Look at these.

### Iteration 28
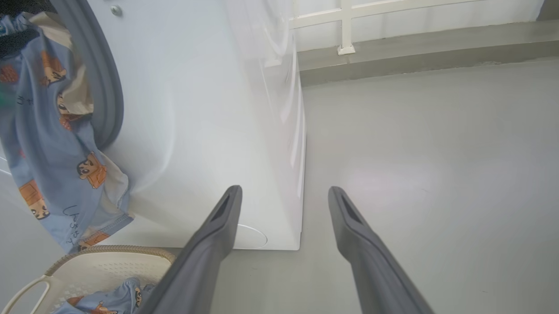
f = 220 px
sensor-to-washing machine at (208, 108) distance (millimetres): 224

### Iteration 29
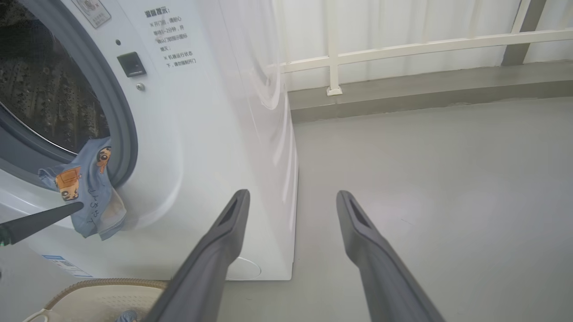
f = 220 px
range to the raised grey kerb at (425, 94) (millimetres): 946
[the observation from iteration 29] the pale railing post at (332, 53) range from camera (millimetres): 1009

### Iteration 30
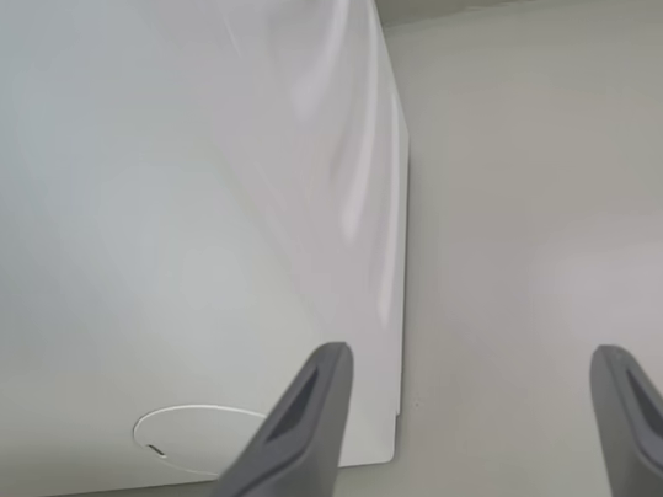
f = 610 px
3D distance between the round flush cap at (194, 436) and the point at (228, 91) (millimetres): 250
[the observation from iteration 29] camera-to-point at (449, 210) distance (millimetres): 557
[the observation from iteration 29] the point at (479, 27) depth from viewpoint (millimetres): 898
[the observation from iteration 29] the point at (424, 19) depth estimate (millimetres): 905
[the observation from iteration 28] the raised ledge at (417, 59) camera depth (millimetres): 891
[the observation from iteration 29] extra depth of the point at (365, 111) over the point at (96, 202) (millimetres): 711
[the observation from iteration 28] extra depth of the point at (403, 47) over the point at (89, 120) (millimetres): 679
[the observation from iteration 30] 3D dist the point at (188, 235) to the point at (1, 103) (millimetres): 83
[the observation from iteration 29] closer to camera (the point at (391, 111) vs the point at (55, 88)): point at (55, 88)
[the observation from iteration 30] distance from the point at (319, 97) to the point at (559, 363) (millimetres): 287
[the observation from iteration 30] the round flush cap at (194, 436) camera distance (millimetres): 422
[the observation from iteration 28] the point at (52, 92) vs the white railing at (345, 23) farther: white railing at (345, 23)
